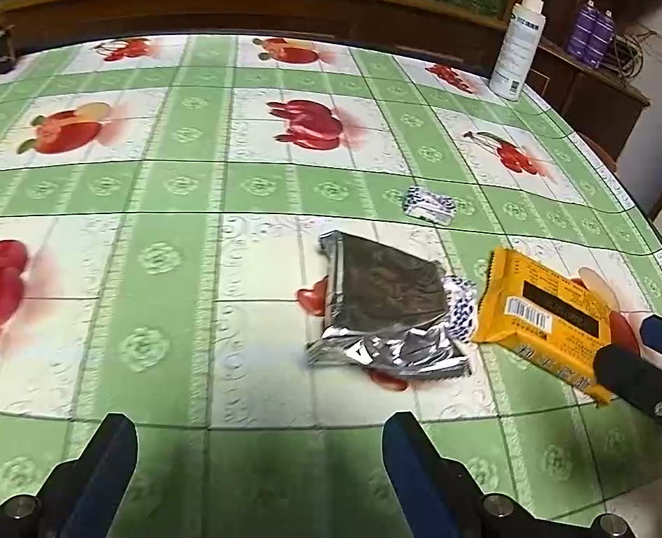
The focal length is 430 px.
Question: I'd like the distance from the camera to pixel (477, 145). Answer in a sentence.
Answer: Pixel (477, 145) has a depth from the camera of 391 mm.

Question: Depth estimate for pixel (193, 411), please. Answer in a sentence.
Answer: In this image, the depth of pixel (193, 411) is roughly 169 mm.

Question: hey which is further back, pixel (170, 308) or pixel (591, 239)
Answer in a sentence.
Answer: Of the two, pixel (170, 308) and pixel (591, 239), the farther is pixel (591, 239).

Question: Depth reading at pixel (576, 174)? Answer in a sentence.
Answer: The camera's distance to pixel (576, 174) comes out to 421 mm.

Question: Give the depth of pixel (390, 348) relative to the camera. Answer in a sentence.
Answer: In this image, the depth of pixel (390, 348) is roughly 182 mm.

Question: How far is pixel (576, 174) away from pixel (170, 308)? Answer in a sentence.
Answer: A string stretched from pixel (576, 174) to pixel (170, 308) would measure 439 mm.

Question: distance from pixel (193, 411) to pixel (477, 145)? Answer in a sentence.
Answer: Pixel (193, 411) and pixel (477, 145) sit about 349 mm from each other.

